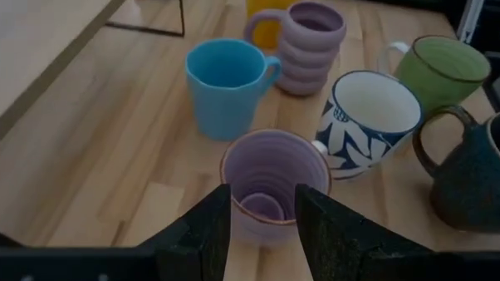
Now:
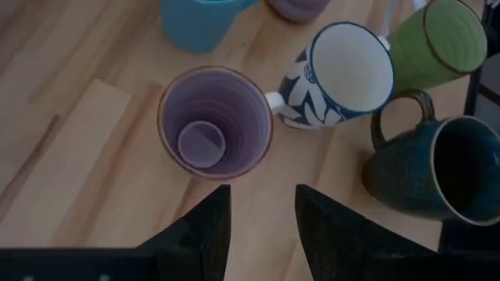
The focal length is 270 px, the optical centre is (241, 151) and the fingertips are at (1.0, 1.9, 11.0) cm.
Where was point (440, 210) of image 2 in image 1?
out of view
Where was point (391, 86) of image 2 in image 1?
[418, 105]
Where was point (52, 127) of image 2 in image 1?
[119, 232]
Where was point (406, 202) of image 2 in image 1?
[498, 216]
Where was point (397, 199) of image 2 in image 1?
[487, 218]
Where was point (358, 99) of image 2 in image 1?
[394, 124]
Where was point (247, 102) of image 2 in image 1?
[295, 155]
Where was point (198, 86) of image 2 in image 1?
[247, 151]
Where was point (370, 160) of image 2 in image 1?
[433, 189]
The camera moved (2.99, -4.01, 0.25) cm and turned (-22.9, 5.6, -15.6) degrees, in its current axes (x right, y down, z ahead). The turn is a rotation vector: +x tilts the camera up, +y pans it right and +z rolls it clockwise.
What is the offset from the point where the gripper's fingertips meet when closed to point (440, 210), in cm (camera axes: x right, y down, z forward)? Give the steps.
Same point in image 1: out of view, so can't triangulate
Depth ≈ 24.0 cm
Right of the camera ≈ 17.9 cm
Down from the camera ≈ 5.3 cm
Offset = (right, down, depth) - fingertips = (17.9, 5.3, 24.0) - (1.0, 1.9, 11.0) = (16.9, 3.4, 13.0) cm
If I closed now, would that point be between the fingertips? no
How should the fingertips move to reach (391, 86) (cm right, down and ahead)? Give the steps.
Same point in image 1: (418, 105)
Lens distortion: small
Without the rotation = (418, 105) rotated by (22.9, -5.6, 15.6) degrees = (422, 41)
Shift in y = 41 - 86 = -45 px
Pixels from centre = 41 - 151 = -110 px
Depth = (focal length · move down - pixels from centre · move ahead) / shift = (270 · (-4.01) - (-110) · 0.25) / (-45) = (-1082.7 - (-27.5)) / (-45) = -1055.2 / (-45) = 23.4 cm
Right of the camera ≈ 13.2 cm
Down from the camera ≈ -5.7 cm
Offset = (right, down, depth) - fingertips = (13.2, -5.7, 23.4) - (1.0, 1.9, 11.0) = (12.2, -7.6, 12.4) cm
If I closed now, would that point be between the fingertips? no
